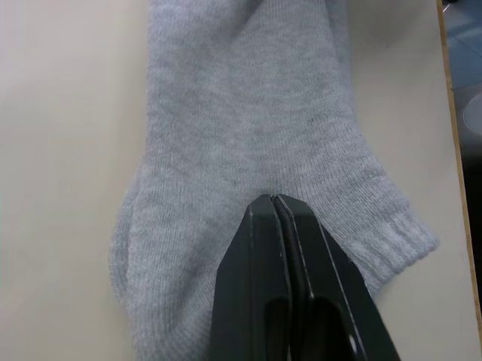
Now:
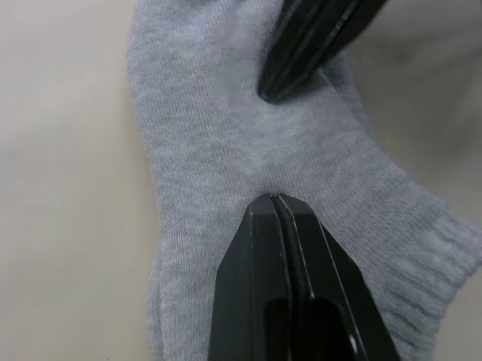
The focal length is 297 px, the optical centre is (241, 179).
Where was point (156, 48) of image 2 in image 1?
out of view
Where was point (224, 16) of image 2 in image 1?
out of view
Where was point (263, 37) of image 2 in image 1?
out of view
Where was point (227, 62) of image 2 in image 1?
out of view
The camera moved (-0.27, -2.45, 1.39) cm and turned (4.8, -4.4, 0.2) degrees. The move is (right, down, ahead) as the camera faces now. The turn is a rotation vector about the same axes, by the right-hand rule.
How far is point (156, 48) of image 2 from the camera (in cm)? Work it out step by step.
Same point in image 1: out of view, so can't triangulate
Depth by eye ≈ 11.2 cm
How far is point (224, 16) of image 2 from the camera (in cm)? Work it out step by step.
Same point in image 1: out of view, so can't triangulate
Depth by eye ≈ 11.5 cm
